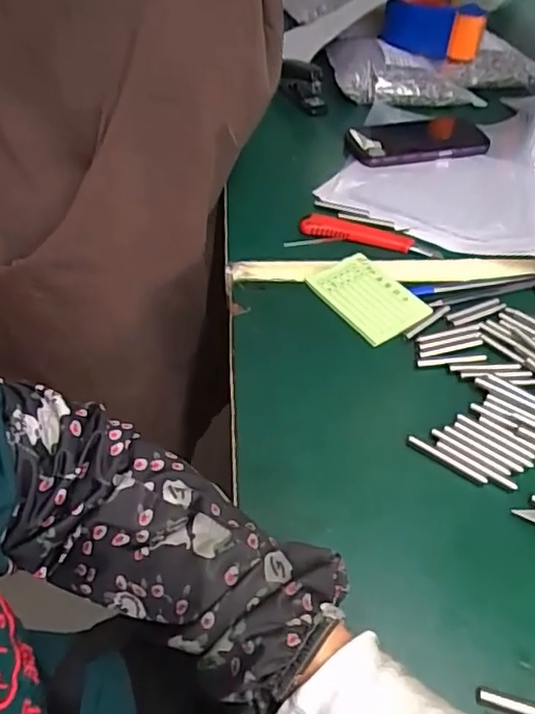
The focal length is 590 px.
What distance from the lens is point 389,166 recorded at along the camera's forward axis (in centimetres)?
70.1

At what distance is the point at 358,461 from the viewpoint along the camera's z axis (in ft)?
1.370

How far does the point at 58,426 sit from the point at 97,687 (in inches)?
9.38

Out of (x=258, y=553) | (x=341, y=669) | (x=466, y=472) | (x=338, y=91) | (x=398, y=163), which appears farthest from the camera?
(x=338, y=91)

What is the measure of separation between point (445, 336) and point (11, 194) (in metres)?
0.376

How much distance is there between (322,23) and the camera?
102.5 cm

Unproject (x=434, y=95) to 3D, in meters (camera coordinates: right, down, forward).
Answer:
(0.233, -0.365, 0.826)

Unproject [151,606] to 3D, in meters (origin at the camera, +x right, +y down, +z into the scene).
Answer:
(-0.061, 0.132, 0.311)

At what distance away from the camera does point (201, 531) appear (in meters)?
0.302

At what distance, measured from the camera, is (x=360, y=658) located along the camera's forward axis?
0.277m

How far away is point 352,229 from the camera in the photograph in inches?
23.10

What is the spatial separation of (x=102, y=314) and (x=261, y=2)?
296 millimetres

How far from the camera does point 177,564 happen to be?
30.0cm

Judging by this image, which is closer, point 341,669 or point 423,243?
point 341,669

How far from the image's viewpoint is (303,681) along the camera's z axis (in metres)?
0.273

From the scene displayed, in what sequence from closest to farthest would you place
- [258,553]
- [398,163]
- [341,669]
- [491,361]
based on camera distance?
[341,669] → [258,553] → [491,361] → [398,163]

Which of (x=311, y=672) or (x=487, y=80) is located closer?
(x=311, y=672)

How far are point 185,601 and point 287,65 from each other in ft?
2.393

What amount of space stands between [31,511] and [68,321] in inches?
10.05

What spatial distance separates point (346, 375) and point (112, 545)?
231mm

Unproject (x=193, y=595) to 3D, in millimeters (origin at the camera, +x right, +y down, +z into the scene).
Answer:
(-37, 120, 296)

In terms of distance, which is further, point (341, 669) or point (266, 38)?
point (266, 38)

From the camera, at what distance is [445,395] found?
1.490 feet
